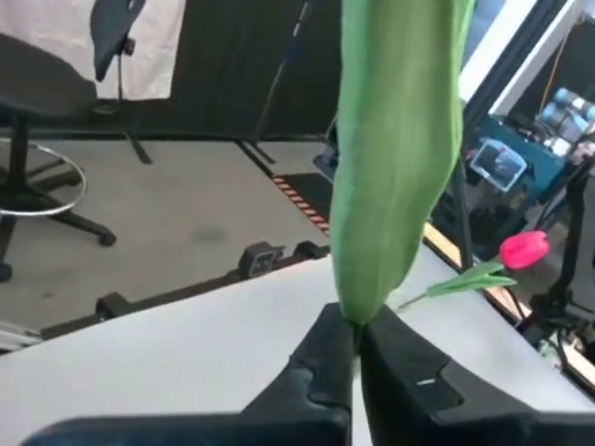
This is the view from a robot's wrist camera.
What does the flower at pixel (525,248) measure across? Round it. -> 5 cm
What's the depth to the broad green leaf at pixel (402,35)? Round it. -> 8 cm
Distance of the flower at pixel (525,248) relative to the broad green leaf at pixel (402,35)? Round it. -> 41 cm
